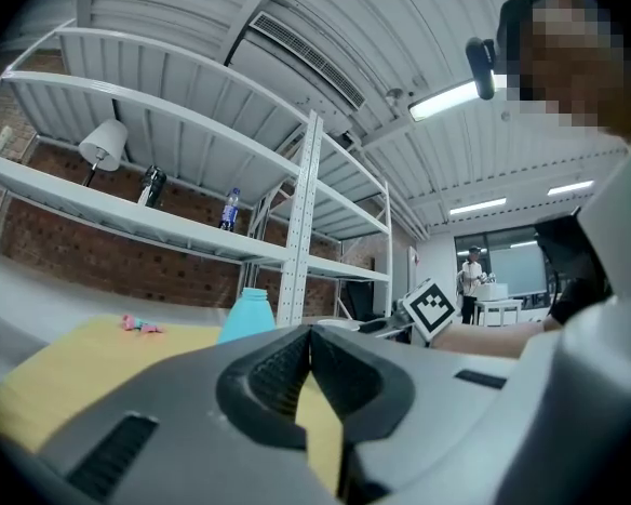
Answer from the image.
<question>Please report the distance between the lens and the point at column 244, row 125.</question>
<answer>Depth: 875 mm.</answer>
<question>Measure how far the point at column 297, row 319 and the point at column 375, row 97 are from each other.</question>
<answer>2241 mm or so.</answer>
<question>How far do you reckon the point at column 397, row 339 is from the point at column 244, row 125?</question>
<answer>Looks like 1330 mm.</answer>
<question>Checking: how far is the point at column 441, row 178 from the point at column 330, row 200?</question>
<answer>I get 2778 mm.</answer>
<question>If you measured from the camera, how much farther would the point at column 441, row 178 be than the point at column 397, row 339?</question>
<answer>Depth difference is 2169 mm.</answer>
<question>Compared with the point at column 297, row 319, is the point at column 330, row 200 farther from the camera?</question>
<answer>Yes.</answer>
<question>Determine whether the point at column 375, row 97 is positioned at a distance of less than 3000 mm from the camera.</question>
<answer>Yes.</answer>
